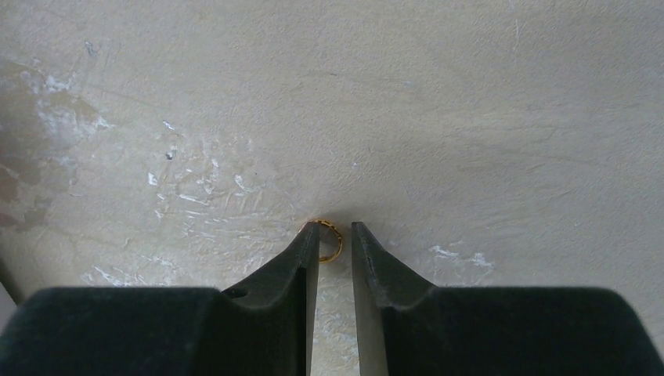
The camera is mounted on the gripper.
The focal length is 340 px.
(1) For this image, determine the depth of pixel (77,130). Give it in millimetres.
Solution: Approximately 148 millimetres.
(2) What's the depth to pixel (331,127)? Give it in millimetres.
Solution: Approximately 144 millimetres.
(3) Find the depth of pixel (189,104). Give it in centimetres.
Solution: Approximately 14.4 centimetres.
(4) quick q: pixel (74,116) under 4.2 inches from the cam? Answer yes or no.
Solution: No.
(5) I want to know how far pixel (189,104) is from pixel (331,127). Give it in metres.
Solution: Approximately 0.062 metres.
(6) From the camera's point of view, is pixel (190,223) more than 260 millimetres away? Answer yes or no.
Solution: No.
